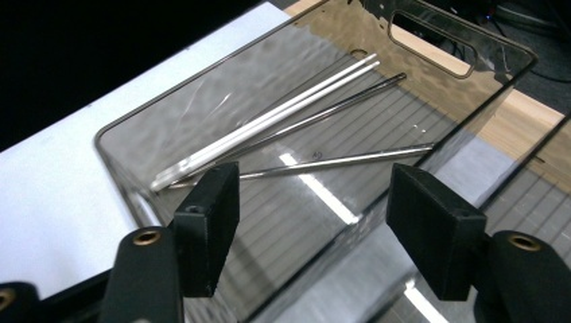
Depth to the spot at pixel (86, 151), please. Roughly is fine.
Roughly 284 millimetres.

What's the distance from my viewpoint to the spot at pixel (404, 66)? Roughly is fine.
Roughly 281 millimetres.

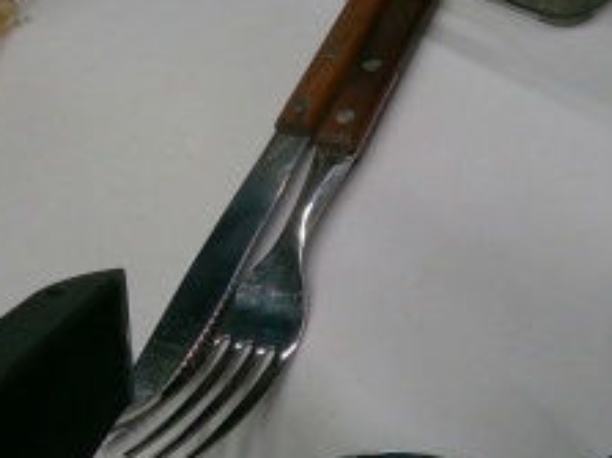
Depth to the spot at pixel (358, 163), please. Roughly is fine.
Roughly 183 millimetres.

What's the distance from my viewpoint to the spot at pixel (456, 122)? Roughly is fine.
Roughly 184 millimetres.

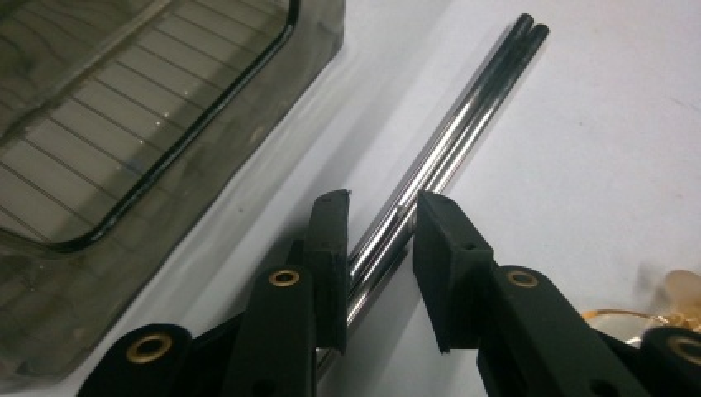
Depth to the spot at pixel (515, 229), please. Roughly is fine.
Roughly 118 millimetres.

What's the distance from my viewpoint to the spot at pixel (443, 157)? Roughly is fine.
Roughly 127 millimetres.

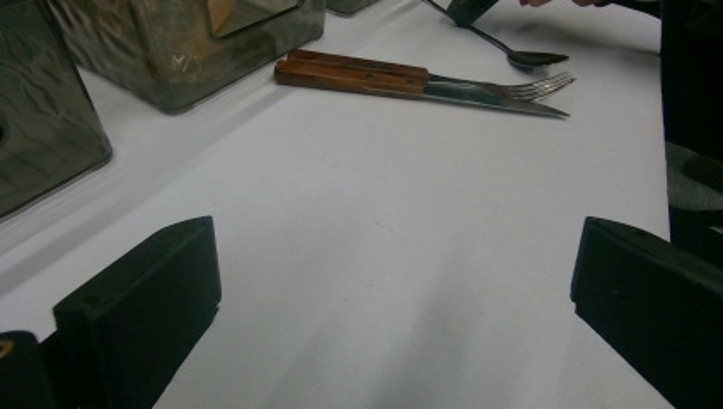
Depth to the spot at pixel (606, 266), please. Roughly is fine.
Roughly 78 millimetres.

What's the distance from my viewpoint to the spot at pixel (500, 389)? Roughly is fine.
Roughly 134 millimetres.

